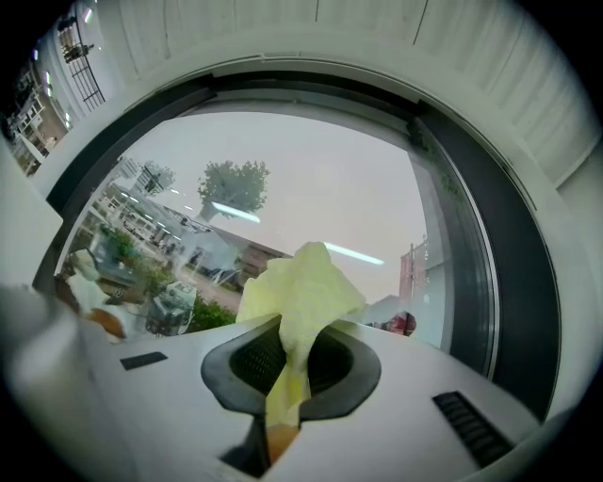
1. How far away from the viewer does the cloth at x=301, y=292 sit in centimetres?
8.3
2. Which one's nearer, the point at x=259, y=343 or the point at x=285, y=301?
point at x=259, y=343
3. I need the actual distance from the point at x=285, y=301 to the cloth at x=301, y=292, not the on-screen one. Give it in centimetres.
1.5
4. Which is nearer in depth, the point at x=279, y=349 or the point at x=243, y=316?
point at x=279, y=349
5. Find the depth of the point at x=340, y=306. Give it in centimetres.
8.0
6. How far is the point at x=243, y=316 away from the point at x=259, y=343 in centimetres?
4.0
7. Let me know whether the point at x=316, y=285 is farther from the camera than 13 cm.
No.
